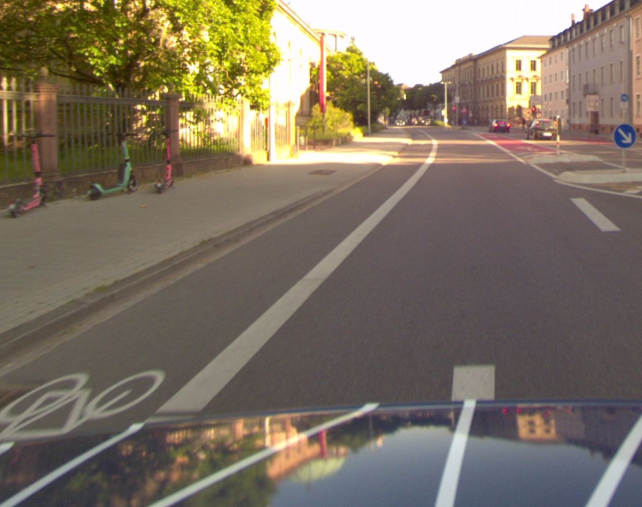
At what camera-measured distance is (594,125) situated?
183 feet

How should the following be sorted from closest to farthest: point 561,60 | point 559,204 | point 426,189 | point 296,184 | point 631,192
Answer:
point 559,204 < point 631,192 < point 426,189 < point 296,184 < point 561,60

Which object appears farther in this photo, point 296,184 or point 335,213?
point 296,184

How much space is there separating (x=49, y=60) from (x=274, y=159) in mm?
7030

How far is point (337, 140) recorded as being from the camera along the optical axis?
28635mm

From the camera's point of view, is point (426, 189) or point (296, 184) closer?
point (426, 189)

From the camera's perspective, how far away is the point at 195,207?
11.1 metres

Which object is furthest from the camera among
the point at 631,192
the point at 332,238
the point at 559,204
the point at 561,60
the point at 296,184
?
the point at 561,60

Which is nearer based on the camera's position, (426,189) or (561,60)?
(426,189)

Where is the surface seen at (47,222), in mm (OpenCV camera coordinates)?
(-3895, -587, 9795)

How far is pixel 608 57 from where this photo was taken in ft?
161

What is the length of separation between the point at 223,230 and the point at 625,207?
6577mm

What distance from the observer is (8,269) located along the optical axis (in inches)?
287

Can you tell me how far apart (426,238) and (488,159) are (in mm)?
13437

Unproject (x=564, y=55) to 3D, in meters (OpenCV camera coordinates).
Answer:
(32.34, -25.92, 66.62)

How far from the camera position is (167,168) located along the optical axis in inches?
491

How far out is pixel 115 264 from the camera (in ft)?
24.1

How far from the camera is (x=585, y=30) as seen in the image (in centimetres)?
5775

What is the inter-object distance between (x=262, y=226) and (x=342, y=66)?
50024 mm

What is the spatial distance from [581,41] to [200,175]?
58645mm

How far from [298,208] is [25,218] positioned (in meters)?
4.03

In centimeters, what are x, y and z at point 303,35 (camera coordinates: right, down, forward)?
(-166, -1888, 4813)

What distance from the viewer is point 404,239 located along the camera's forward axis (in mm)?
7926
